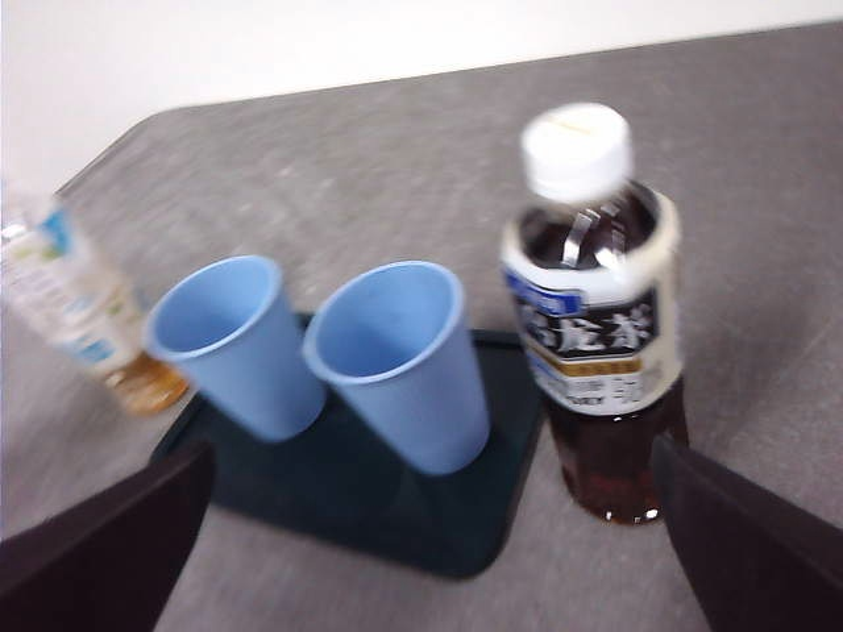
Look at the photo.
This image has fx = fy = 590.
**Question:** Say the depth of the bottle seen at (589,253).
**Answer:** Approximately 191 millimetres

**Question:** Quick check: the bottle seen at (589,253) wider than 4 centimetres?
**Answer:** Yep

